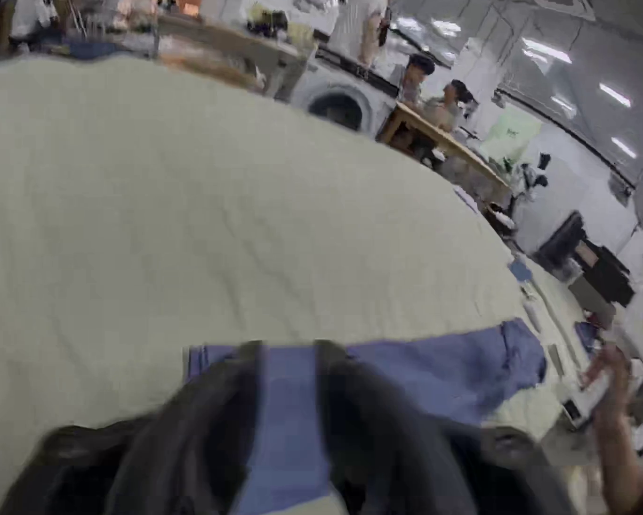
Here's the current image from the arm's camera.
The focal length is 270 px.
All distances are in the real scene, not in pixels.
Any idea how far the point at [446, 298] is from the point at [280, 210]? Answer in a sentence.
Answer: The distance is about 12.6 in.
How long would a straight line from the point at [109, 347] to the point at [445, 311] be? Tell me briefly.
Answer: Roughly 17.5 in in a straight line.
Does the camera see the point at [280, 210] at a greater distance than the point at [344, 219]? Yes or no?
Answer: No.
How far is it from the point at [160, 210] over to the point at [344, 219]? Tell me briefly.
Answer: Straight line: 11.2 in.
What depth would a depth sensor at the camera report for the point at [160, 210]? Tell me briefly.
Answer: Looks like 9.9 in.
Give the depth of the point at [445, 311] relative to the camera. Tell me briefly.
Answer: Roughly 16.3 in.
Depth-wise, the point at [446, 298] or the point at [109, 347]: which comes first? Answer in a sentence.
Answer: That would be the point at [109, 347].
